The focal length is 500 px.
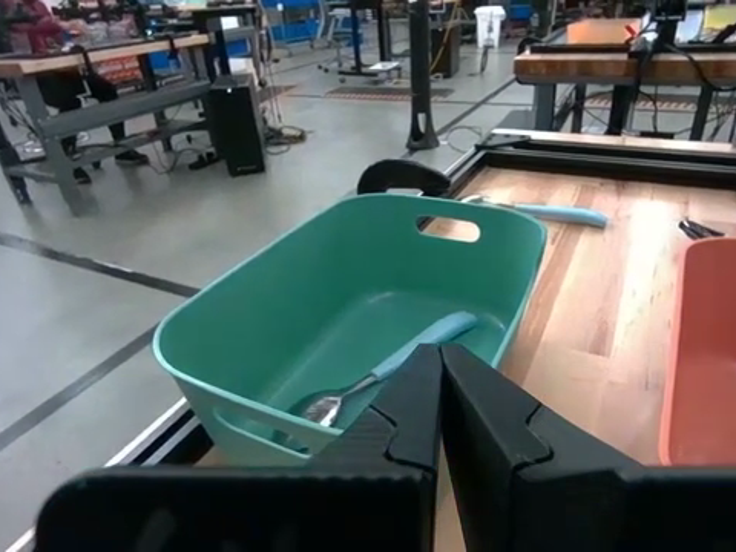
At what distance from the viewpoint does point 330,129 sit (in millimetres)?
4162

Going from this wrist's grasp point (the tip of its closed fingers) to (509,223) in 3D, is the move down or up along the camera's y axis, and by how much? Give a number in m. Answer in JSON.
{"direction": "up", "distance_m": 0.054}

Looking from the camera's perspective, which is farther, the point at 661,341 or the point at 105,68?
the point at 105,68

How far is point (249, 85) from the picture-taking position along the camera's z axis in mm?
3121

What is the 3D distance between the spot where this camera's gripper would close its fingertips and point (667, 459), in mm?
90

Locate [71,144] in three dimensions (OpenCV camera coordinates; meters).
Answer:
(-1.821, -0.806, 3.156)

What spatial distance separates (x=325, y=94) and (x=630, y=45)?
4213mm

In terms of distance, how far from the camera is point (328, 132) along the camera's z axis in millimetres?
4076

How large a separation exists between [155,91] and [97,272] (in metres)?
1.542

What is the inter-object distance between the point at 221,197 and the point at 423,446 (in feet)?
10.286

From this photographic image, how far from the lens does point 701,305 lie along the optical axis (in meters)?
0.266

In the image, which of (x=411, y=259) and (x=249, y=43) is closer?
(x=411, y=259)

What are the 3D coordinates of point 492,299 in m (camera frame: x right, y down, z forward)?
(0.086, 0.016, 0.337)

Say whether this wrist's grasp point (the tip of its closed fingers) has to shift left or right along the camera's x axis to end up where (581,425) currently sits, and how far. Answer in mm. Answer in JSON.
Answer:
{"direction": "right", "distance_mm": 98}

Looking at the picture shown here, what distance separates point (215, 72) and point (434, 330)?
3.940 metres

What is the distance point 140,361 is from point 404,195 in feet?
5.313

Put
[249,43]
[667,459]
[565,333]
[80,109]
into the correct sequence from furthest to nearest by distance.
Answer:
1. [249,43]
2. [80,109]
3. [565,333]
4. [667,459]

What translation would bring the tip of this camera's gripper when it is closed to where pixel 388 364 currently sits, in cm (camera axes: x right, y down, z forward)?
(-0.4, 3.3, 19.3)

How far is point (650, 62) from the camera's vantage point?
1.338 m

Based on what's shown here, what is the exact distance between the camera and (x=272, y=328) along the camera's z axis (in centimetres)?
29.7

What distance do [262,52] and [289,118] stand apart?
1229mm

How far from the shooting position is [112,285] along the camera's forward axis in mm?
2199

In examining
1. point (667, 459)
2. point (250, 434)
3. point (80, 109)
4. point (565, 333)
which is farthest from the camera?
point (80, 109)

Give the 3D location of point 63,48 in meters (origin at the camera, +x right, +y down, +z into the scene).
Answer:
(-1.668, -1.250, 2.822)

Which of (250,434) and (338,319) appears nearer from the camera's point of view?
(250,434)

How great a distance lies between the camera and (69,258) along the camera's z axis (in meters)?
2.464

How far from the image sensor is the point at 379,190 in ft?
1.727
